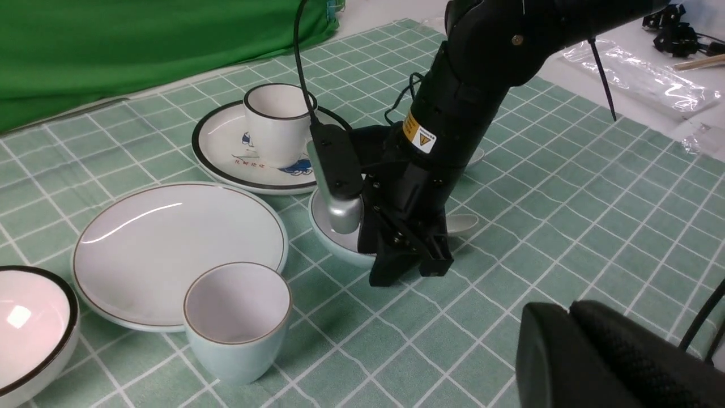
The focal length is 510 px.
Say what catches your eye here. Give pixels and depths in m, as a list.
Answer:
- black-rimmed cup [277,128]: 0.527 m
- black-rimmed plate [221,147]: 0.597 m

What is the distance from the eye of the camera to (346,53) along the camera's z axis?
843mm

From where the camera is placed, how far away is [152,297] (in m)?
0.427

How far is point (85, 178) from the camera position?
53.7 cm

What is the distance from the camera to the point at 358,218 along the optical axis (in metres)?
0.356

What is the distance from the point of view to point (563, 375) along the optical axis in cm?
8.8

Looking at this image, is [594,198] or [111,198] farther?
[594,198]

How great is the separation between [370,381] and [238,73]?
1.702 ft

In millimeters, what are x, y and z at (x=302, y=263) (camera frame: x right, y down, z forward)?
(-59, 51, 486)

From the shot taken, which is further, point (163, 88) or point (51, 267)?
point (163, 88)

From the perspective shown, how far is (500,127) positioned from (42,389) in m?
0.607

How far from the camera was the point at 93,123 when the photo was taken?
2.001ft

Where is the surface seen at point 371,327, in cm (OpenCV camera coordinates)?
(0.6, 10.1, 43.9)

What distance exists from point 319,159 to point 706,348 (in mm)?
391

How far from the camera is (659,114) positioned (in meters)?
0.813

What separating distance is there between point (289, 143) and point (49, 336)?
28.5 cm

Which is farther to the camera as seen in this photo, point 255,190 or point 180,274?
point 255,190

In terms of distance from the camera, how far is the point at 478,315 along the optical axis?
1.522 ft
